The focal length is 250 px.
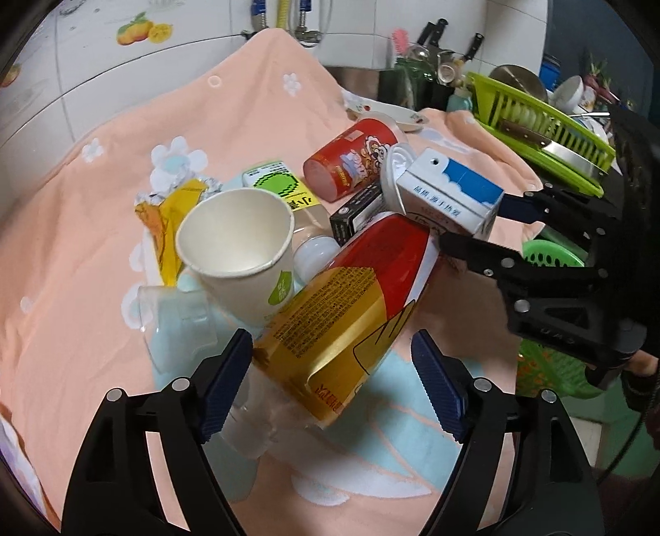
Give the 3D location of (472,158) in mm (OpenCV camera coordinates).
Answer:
(264, -204, 395)

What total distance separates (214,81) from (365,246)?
40.8 cm

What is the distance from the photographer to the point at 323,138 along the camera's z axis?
0.400 metres

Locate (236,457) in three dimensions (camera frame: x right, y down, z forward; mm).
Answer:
(-62, 123, 122)

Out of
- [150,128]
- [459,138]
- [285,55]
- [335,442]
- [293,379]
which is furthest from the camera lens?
[459,138]

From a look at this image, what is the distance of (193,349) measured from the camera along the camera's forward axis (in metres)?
0.163

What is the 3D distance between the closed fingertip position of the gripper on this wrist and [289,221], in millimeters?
64

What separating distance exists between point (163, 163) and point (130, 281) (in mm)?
192

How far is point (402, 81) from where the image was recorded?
54.7cm

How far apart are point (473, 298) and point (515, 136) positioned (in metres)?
0.448

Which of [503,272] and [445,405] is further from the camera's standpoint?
[503,272]

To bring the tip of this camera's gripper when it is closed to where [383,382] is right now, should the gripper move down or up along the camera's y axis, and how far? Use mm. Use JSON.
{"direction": "down", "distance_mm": 46}

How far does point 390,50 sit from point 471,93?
26.6 cm

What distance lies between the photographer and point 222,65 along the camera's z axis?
312 millimetres

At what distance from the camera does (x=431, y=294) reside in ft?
0.690

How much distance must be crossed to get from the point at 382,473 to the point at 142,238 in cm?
34.1

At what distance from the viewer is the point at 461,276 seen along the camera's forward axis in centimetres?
22.3

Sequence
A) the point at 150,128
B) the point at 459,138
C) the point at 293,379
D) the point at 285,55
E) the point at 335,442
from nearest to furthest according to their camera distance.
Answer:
the point at 293,379 → the point at 335,442 → the point at 150,128 → the point at 285,55 → the point at 459,138

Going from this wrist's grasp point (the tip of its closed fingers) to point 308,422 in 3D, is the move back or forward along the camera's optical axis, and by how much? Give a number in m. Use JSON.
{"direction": "back", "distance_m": 0.022}

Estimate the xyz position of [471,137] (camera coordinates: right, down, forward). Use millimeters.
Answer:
(310, -286, 451)

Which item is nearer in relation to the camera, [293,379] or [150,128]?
[293,379]

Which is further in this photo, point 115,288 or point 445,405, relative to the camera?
point 115,288

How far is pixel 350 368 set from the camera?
116 millimetres

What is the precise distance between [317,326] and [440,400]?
66 millimetres

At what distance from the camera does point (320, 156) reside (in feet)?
0.830

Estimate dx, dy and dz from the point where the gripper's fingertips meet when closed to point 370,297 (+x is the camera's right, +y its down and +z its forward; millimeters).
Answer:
(20, -19, 1)

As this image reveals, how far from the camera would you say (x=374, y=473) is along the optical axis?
12.0cm
